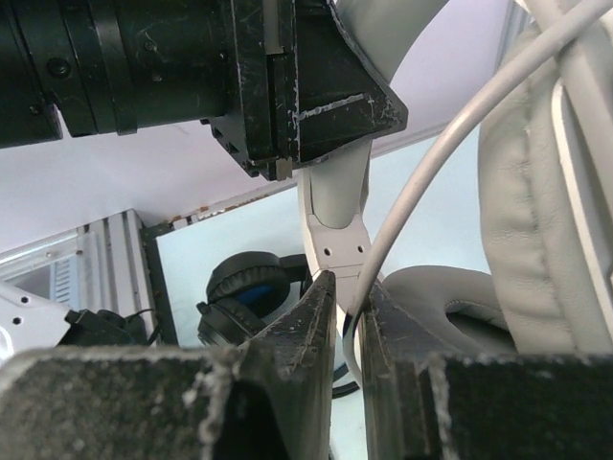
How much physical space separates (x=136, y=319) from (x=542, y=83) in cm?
57.0

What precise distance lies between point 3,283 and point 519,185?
1.396ft

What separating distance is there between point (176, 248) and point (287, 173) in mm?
516

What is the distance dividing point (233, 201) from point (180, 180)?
0.313 ft

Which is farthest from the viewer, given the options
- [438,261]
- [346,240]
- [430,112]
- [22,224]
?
[430,112]

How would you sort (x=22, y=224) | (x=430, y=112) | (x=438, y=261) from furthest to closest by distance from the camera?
(x=430, y=112) → (x=22, y=224) → (x=438, y=261)

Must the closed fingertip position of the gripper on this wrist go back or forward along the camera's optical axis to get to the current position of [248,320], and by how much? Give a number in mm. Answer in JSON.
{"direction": "forward", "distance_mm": 288}

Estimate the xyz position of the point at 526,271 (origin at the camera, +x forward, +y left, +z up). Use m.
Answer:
(0.073, -0.041, -0.008)

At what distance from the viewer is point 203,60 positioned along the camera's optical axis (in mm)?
142

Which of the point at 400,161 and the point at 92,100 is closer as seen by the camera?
the point at 92,100

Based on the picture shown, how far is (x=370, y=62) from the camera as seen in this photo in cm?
18.4

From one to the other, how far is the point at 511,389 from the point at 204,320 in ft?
1.446

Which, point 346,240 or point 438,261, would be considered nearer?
point 346,240

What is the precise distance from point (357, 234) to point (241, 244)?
438 mm

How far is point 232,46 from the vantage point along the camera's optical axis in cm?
13.7

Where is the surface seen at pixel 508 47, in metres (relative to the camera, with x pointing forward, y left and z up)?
(0.723, -0.372, 0.337)

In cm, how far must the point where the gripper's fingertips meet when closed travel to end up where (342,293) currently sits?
3.7

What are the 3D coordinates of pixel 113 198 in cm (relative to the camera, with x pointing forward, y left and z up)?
(68.5, 30.4, 4.9)

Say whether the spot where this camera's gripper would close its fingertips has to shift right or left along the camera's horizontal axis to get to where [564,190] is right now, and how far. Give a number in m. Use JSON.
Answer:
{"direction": "right", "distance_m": 0.029}

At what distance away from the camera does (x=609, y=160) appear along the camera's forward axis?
0.194ft

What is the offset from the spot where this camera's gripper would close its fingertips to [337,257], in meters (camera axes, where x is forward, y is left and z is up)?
(0.051, -0.001, 0.005)

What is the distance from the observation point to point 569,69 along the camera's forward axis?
0.063 m

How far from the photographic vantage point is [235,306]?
446 millimetres

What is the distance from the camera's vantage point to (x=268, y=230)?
64.2 cm

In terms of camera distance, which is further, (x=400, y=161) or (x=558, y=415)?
(x=400, y=161)

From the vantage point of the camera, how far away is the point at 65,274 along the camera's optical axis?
2.096 feet

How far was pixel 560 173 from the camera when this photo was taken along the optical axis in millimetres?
65
